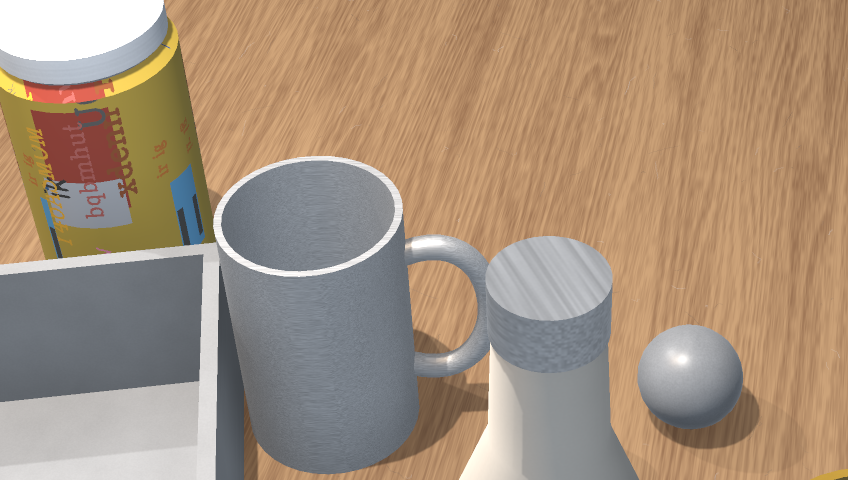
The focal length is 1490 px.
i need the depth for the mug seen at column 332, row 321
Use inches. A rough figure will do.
22
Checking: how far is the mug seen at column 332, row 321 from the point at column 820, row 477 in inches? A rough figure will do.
7
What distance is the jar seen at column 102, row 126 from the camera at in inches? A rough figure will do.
24
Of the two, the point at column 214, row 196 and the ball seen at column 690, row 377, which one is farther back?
point at column 214, row 196
